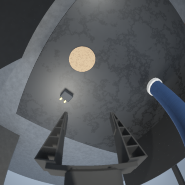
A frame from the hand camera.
- the plug z distance from camera (centimeters): 44.7
- L/R of the plug w.r.t. gripper: left
